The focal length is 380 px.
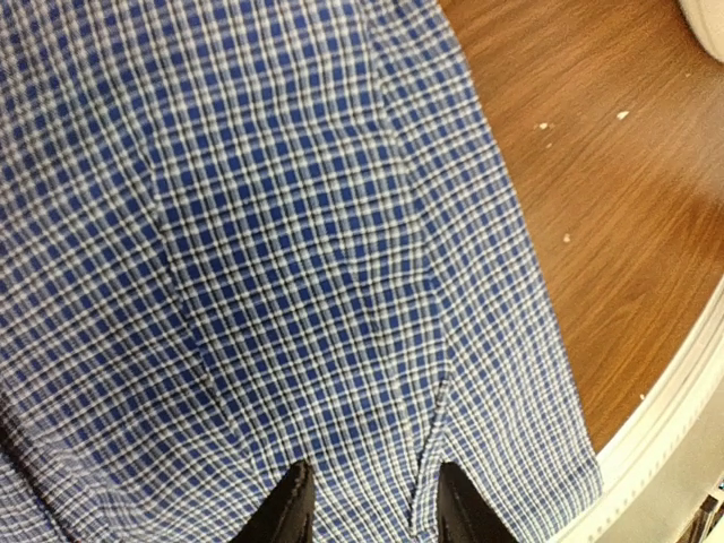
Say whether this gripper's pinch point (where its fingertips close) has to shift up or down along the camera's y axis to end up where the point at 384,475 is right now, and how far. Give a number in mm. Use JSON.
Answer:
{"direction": "down", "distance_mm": 24}

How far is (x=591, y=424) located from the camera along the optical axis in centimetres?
19.2

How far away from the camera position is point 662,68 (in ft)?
0.511

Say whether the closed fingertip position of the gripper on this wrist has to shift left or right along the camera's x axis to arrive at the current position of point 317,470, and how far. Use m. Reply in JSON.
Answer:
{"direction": "left", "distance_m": 0.021}

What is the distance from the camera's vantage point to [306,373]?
0.121 metres

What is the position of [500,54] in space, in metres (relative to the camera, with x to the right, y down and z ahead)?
(0.050, -0.088, 0.123)

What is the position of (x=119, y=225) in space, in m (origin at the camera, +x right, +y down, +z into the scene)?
(-0.072, -0.016, 0.092)

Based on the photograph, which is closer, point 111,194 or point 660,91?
point 111,194

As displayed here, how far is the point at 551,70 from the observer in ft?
0.430

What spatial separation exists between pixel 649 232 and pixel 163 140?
0.230m

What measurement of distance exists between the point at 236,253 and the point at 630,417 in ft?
0.860

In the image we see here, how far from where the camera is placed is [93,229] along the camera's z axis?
0.290 feet

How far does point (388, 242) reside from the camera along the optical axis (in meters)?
0.121

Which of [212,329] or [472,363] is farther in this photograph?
[472,363]

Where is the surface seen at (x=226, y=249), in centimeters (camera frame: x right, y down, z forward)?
(-4.2, -1.0, 10.5)

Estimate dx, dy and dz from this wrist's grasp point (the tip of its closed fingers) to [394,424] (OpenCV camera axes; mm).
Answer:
(7, 0, 42)

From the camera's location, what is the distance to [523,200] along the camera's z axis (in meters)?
0.139

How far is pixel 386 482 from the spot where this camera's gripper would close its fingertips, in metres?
0.055

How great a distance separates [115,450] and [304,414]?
0.068 m

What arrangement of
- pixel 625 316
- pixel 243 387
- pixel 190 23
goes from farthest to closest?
1. pixel 625 316
2. pixel 243 387
3. pixel 190 23

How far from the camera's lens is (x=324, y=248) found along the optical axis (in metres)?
0.115

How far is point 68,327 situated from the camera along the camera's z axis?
0.090 m

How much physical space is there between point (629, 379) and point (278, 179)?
0.749 feet

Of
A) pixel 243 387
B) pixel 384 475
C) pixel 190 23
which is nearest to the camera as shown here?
pixel 190 23

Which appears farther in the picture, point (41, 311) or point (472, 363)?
point (472, 363)

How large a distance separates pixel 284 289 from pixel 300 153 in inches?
1.61

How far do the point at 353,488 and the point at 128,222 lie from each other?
123mm
